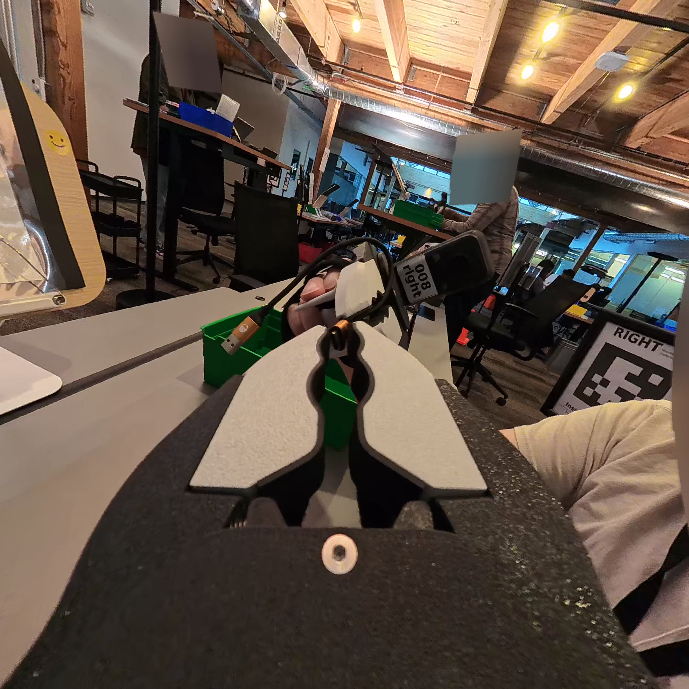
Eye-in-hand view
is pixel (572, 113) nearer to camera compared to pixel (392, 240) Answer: nope
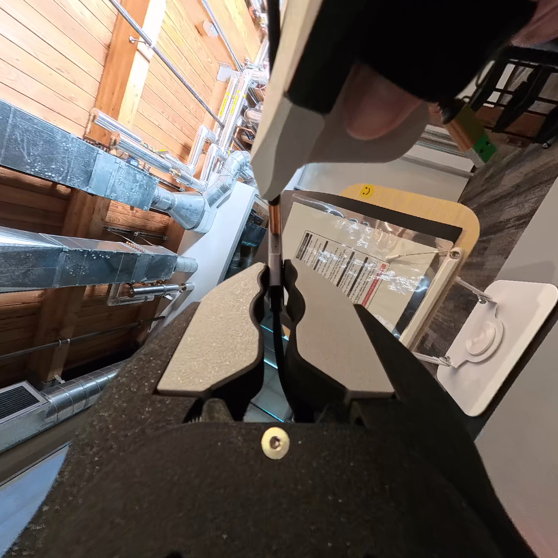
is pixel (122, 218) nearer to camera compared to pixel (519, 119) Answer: nope
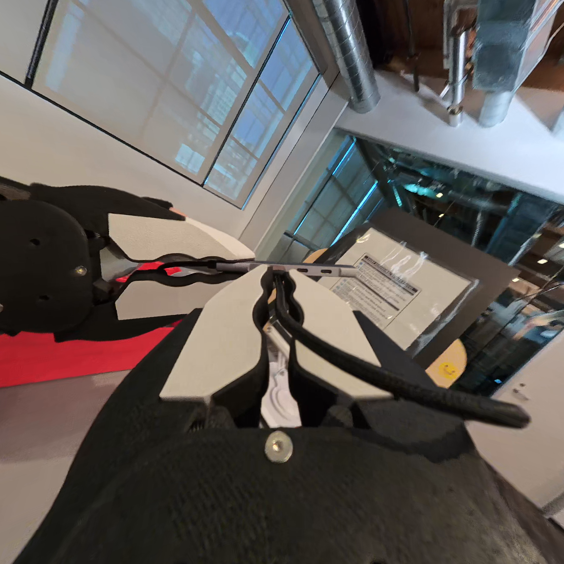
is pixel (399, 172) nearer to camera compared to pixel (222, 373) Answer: nope
